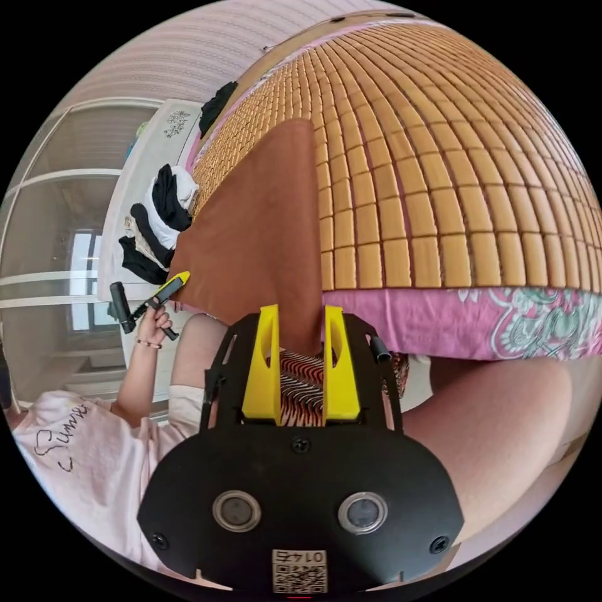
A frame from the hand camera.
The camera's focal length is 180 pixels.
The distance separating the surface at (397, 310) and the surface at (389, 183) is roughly 12.3 cm.
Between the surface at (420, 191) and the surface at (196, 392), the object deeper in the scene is the surface at (196, 392).
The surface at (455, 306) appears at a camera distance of 11.0 cm.
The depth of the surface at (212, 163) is 51.1 cm.
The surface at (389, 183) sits 13.3 cm from the camera.
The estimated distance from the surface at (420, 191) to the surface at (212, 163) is 76.7 cm.
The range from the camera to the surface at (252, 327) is 9.9 cm.
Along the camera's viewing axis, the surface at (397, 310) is 14.5 cm out.
